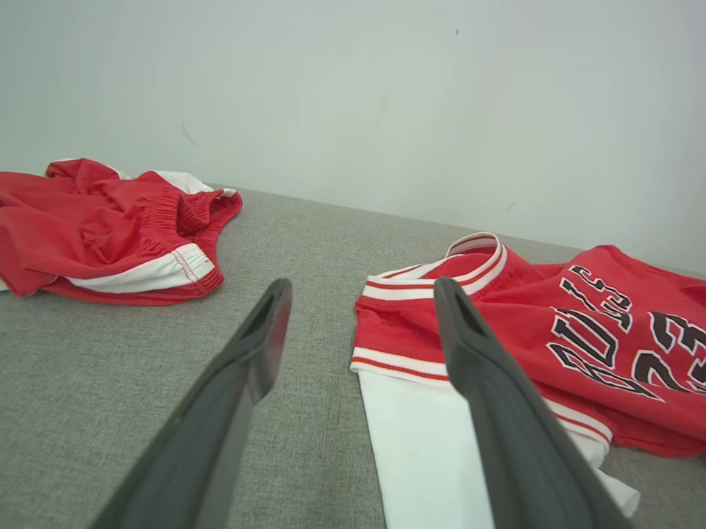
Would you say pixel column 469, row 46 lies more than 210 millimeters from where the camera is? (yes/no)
Yes
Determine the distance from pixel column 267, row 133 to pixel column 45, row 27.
Around 35.1 centimeters
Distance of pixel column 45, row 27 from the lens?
Around 50.1 centimeters
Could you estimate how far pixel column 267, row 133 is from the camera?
Around 56.7 centimeters
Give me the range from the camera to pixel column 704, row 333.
Around 25.8 centimeters
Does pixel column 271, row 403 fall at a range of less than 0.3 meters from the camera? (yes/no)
Yes
